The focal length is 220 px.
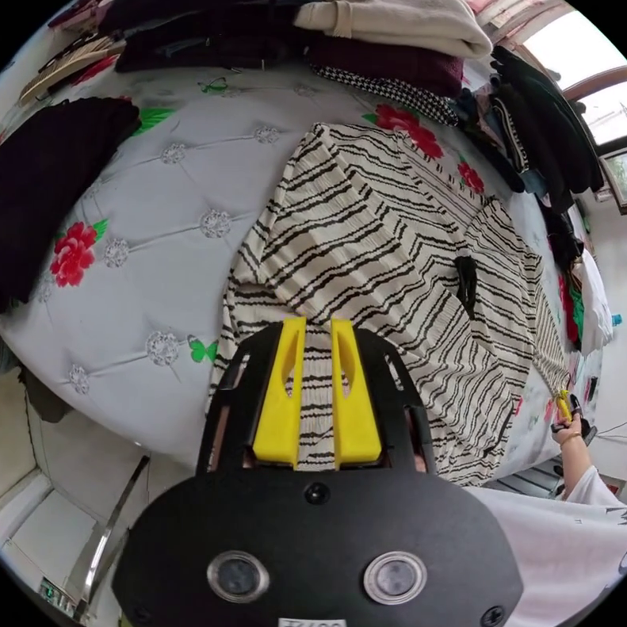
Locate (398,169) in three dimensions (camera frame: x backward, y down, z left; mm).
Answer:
(-259, -201, -115)

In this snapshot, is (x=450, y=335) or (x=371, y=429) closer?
(x=371, y=429)

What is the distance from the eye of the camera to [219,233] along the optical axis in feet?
0.655

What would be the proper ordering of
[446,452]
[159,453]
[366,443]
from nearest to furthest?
[366,443]
[159,453]
[446,452]

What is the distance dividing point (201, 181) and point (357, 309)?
212 millimetres

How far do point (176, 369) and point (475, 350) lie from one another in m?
0.350

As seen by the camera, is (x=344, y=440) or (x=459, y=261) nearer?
(x=344, y=440)

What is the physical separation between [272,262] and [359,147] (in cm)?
18.8

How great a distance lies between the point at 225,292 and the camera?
0.644ft

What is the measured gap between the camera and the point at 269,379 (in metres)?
0.083

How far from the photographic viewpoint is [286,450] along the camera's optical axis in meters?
0.060

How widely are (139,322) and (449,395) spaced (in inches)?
13.69

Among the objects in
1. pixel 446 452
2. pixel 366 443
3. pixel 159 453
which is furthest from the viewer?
pixel 446 452

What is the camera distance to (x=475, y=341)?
0.253m

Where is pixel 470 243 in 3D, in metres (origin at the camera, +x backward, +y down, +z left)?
(-0.270, -0.104, -0.229)

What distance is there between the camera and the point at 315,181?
0.206 metres

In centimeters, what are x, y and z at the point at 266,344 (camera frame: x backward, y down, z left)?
(-9.9, 1.4, 2.1)

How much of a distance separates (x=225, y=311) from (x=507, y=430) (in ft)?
1.623

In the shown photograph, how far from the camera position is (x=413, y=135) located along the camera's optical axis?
0.927ft

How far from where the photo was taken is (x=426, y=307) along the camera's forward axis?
0.236 meters

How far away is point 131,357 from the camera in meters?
0.166

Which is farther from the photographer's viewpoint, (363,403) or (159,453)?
(159,453)

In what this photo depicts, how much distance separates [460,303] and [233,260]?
0.845ft
